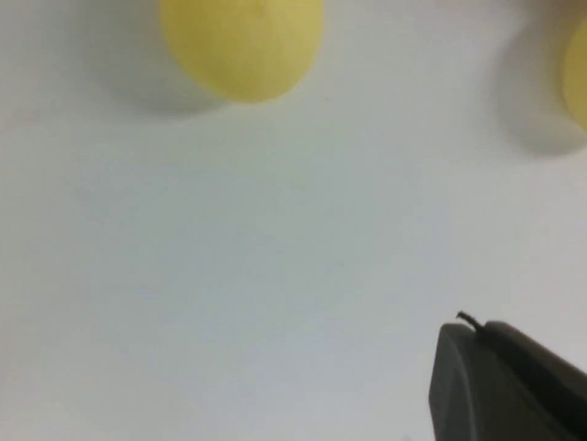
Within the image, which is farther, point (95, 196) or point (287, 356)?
point (287, 356)

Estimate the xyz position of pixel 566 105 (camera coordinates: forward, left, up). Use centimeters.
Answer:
(24.6, -11.6, 4.9)

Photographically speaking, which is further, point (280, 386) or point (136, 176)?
point (280, 386)

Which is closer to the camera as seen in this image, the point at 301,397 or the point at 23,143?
the point at 23,143

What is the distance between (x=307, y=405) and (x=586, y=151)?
0.17 m

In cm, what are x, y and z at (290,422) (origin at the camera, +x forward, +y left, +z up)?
(23.3, 0.1, -8.5)

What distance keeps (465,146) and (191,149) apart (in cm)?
11.5

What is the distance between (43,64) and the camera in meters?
0.19

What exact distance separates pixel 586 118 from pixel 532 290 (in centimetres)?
7.7

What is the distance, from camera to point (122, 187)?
20.3 centimetres

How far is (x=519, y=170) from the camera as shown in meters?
0.25

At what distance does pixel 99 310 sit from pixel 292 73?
11.3 centimetres

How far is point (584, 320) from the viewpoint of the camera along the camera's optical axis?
0.868 feet

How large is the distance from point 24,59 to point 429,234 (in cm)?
17.1

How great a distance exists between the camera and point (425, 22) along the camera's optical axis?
0.23m

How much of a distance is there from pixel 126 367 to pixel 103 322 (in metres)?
0.02

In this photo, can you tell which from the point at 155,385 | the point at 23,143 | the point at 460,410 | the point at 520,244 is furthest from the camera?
the point at 520,244

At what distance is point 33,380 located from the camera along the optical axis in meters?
0.20

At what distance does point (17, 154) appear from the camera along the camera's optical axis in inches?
7.57

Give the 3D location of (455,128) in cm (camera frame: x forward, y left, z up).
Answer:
(23.6, -6.7, 3.8)

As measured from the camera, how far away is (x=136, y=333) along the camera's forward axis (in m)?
0.21

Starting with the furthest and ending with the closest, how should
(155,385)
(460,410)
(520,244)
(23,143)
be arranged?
(520,244)
(155,385)
(23,143)
(460,410)

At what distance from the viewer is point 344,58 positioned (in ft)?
0.72
